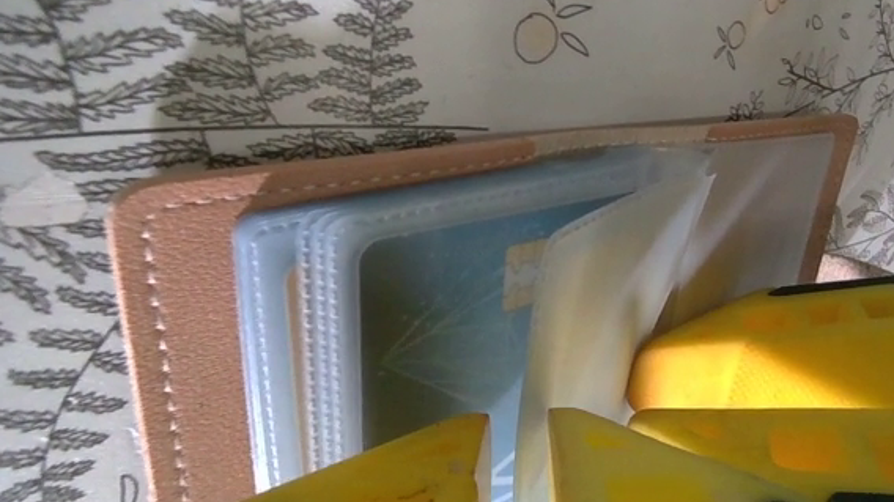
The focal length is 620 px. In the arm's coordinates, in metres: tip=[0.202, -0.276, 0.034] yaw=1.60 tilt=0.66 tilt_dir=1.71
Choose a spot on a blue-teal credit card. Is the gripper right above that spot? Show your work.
Blue-teal credit card: at (433, 324)
Going straight down, the gripper lands at: (477, 402)
Offset right in the picture ~ -0.007 m
Offset up in the picture ~ 0.018 m
Picture right, in the arm's axes = (cos(yaw), sin(yaw)) = (cos(1.60), sin(1.60)) = (-0.029, 1.000)
Picture up, in the arm's axes = (-sin(yaw), cos(yaw)) = (-1.000, -0.029)
Move = offset right * picture right + offset up * picture up = -0.007 * (-0.029, 1.000) + 0.018 * (-1.000, -0.029) = (-0.018, -0.008) m
Goal = tip + move = (0.202, -0.276) + (-0.018, -0.008) = (0.184, -0.284) m
Length of the move = sqrt((-0.018)**2 + (-0.008)**2) = 0.01970 m
Lined up (within 0.02 m)? 0.01970 < 0.02, so yes
